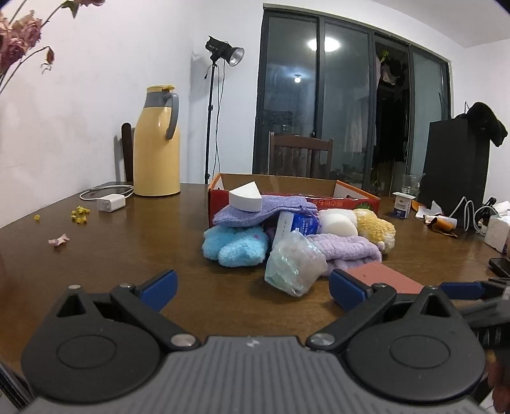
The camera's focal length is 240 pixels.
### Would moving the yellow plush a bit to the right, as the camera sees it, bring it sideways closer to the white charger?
no

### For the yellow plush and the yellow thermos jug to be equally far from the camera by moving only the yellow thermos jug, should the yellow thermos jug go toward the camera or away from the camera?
toward the camera

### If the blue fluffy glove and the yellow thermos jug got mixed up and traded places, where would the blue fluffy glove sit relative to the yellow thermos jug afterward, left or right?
left

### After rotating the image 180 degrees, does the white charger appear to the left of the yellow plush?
no

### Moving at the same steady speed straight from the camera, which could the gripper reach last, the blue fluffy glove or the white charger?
the white charger

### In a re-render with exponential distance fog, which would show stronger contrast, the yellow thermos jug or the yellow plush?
the yellow plush

